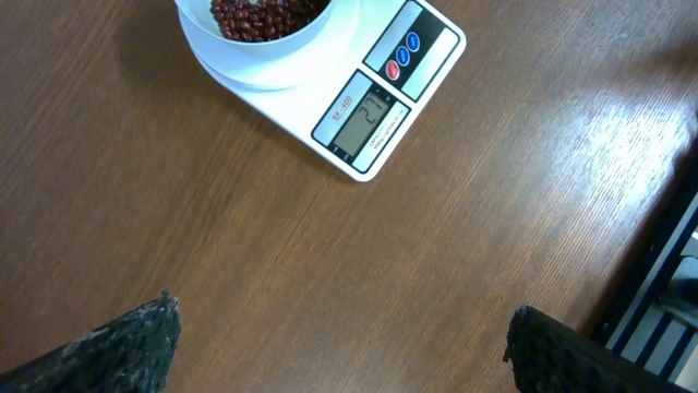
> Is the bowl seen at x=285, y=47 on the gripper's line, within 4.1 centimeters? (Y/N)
N
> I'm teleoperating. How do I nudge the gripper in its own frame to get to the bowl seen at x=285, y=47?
left 4.5 centimeters; up 5.7 centimeters; forward 19.8 centimeters
